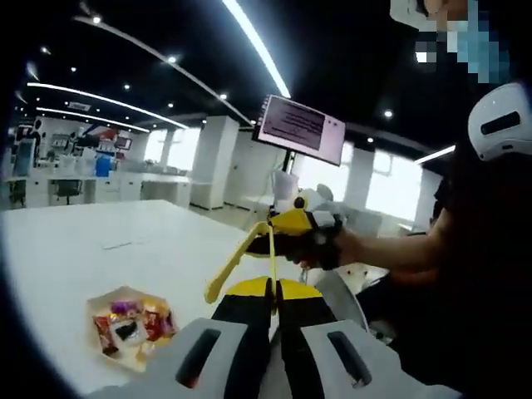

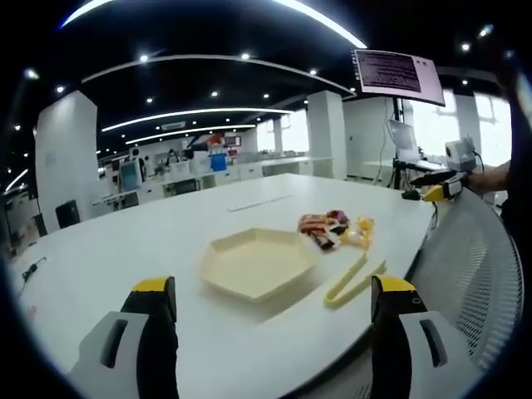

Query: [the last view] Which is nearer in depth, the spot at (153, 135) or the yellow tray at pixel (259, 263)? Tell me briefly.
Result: Should be the yellow tray at pixel (259, 263).
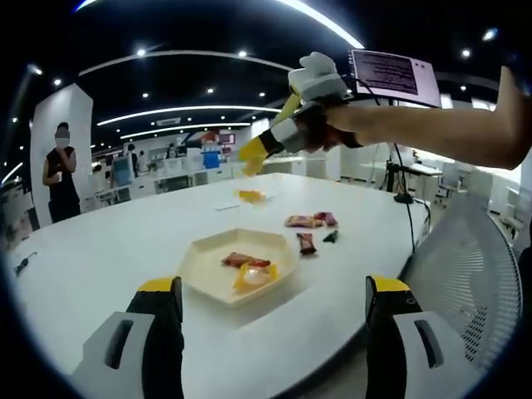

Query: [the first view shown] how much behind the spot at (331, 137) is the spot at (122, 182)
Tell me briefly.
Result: Something like 67.9 cm.
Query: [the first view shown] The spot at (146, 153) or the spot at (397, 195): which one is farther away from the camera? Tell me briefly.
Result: the spot at (146, 153)
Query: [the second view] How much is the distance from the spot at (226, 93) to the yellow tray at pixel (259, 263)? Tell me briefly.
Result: Looks like 459.1 cm.
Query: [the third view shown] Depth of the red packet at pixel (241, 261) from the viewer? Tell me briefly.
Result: 29.3 cm, roughly.
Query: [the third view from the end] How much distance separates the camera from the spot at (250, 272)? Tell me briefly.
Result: Approximately 56.5 cm.
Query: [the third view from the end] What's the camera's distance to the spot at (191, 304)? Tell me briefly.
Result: 33.2 cm, roughly.
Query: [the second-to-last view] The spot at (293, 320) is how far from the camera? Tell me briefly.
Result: The spot at (293, 320) sits about 19.2 cm away.
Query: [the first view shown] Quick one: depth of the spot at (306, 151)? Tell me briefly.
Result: Depth: 103.9 cm.
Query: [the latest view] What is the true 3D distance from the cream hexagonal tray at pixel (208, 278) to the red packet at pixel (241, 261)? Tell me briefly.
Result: I'd say 6.7 cm.
